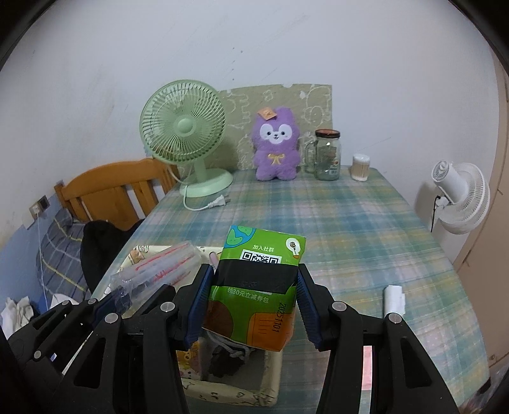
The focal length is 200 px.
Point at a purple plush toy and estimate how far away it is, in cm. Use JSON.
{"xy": [274, 137], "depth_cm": 51.0}
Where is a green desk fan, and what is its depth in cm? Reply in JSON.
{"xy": [183, 119], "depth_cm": 37.8}
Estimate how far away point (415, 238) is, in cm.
29.8
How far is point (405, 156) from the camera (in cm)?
54.5
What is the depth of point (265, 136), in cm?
51.7
